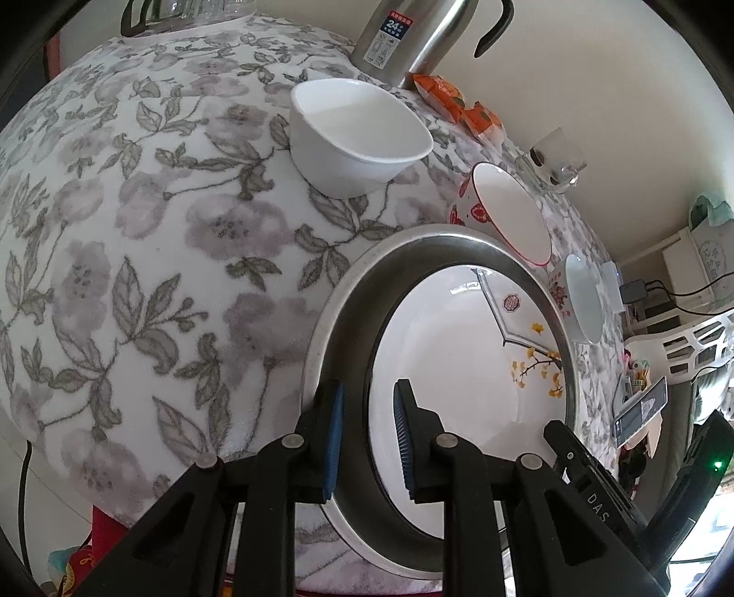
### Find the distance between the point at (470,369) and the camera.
Around 18.5 centimetres

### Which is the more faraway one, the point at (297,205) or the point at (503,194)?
The point at (503,194)

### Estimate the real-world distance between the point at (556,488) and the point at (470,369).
Around 13.4 centimetres

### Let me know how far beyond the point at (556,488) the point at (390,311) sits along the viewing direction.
Around 8.9 centimetres

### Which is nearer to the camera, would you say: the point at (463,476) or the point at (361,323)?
The point at (463,476)

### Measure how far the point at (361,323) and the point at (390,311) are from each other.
Around 1.7 centimetres

